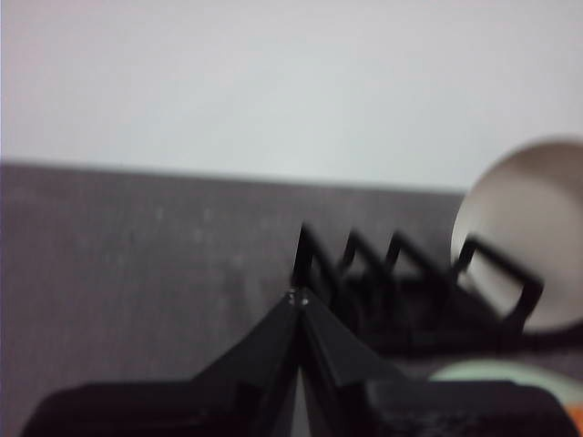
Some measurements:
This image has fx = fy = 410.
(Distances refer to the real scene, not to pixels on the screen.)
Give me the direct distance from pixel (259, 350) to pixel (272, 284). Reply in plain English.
From pixel (259, 350) to pixel (272, 284) it is 0.356 meters.
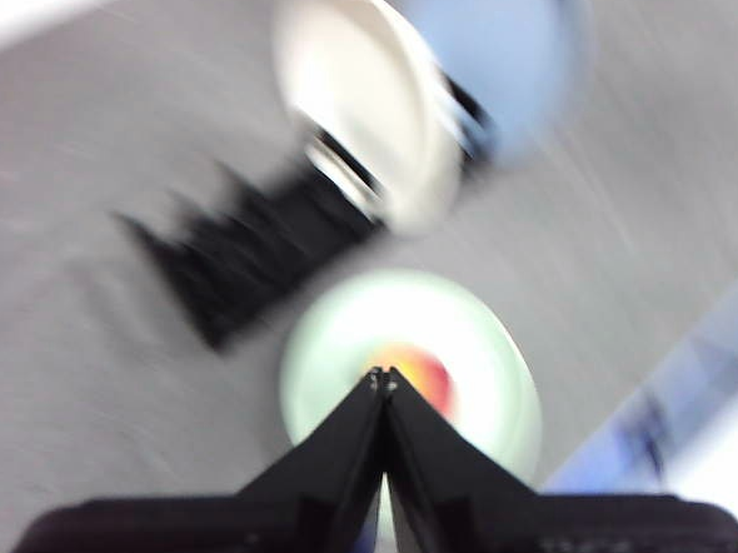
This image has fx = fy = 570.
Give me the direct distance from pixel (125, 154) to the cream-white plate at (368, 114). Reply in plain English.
From pixel (125, 154) to the cream-white plate at (368, 114) it is 0.285 meters.
